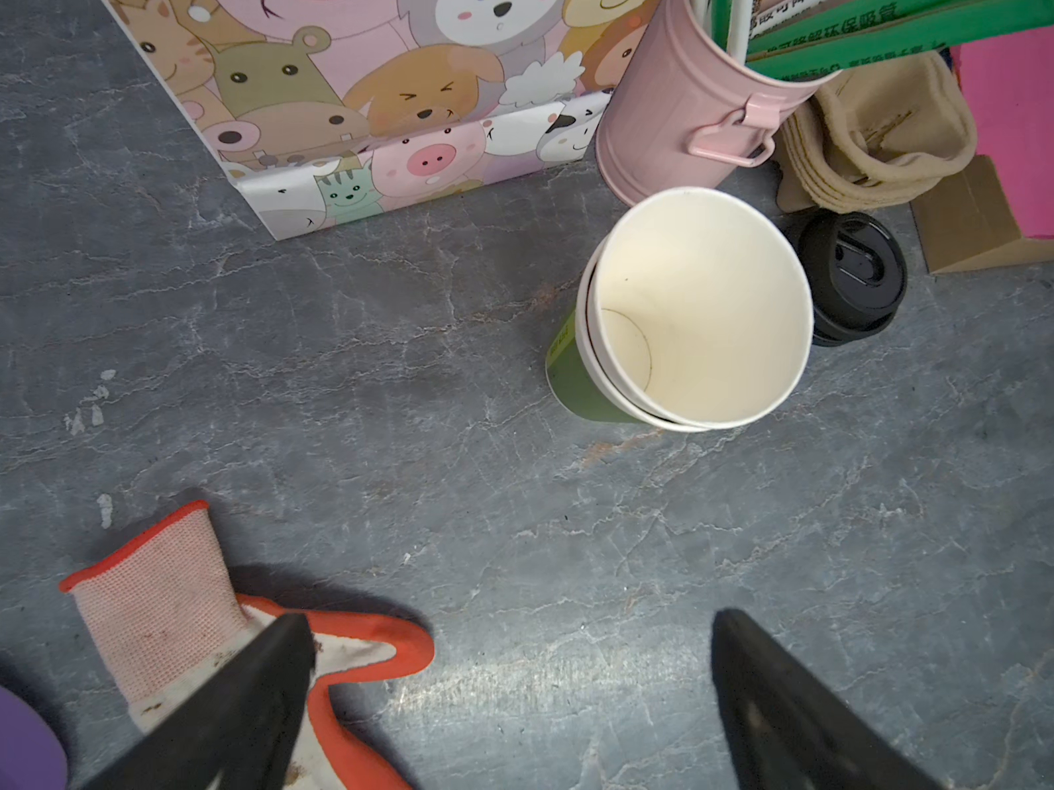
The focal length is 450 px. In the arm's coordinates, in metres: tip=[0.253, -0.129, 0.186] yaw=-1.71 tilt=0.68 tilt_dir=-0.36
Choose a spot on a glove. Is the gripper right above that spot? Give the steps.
Glove: pixel (169, 614)
Going straight down, the gripper lands at: (447, 538)
Offset right in the image ≈ -0.136 m
Offset up in the image ≈ -0.029 m
Image right, in the arm's axes = (cos(yaw), sin(yaw)) = (cos(-1.71), sin(-1.71)) = (-0.139, -0.990)
Image up, in the arm's axes = (-sin(yaw), cos(yaw)) = (0.990, -0.139)
Move = offset right × image right + offset up × image up = -0.136 × (-0.139, -0.990) + (-0.029) × (0.990, -0.139) = (-0.010, 0.139) m
Target = tip + move = (0.253, -0.129) + (-0.010, 0.139) = (0.243, 0.010) m
Distance to move = √((-0.010)² + 0.139²) = 0.139 m
Lined up (within 0.02 m)? 0.139 ≥ 0.02, so no
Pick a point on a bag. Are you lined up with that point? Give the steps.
Bag: pixel (340, 98)
Going straight down, the gripper lands at: (447, 538)
Offset right in the image ≈ -0.055 m
Offset up in the image ≈ 0.174 m
Image right, in the arm's axes = (cos(yaw), sin(yaw)) = (cos(-1.71), sin(-1.71)) = (-0.139, -0.990)
Image up, in the arm's axes = (-sin(yaw), cos(yaw)) = (0.990, -0.139)
Move = offset right × image right + offset up × image up = -0.055 × (-0.139, -0.990) + 0.174 × (0.990, -0.139) = (0.180, 0.030) m
Target = tip + move = (0.253, -0.129) + (0.180, 0.030) = (0.433, -0.099) m
Distance to move = √(0.180² + 0.030²) = 0.182 m
Lined up (within 0.02 m)? 0.182 ≥ 0.02, so no
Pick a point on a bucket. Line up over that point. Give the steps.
Bucket: pixel (665, 113)
Going straight down, the gripper lands at: (447, 538)
Offset right in the image ≈ 0.106 m
Offset up in the image ≈ 0.214 m
Image right, in the arm's axes = (cos(yaw), sin(yaw)) = (cos(-1.71), sin(-1.71)) = (-0.139, -0.990)
Image up, in the arm's axes = (-sin(yaw), cos(yaw)) = (0.990, -0.139)
Move = offset right × image right + offset up × image up = 0.106 × (-0.139, -0.990) + 0.214 × (0.990, -0.139) = (0.197, -0.135) m
Target = tip + move = (0.253, -0.129) + (0.197, -0.135) = (0.450, -0.264) m
Distance to move = √(0.197² + (-0.135)²) = 0.239 m
Lined up already (within 0.02 m)? 0.239 ≥ 0.02, so no
